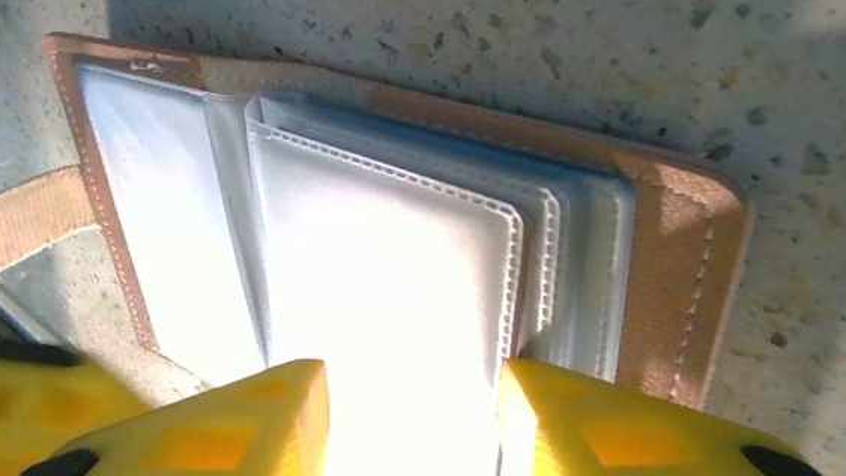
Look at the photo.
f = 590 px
sideways and vertical correction to aim the gripper at the brown cover at (691, 227)?
A. right by 3.4 cm, up by 3.3 cm
B. right by 3.4 cm, down by 3.3 cm
C. left by 3.4 cm, down by 3.3 cm
D. left by 3.4 cm, up by 3.3 cm
A. right by 3.4 cm, up by 3.3 cm
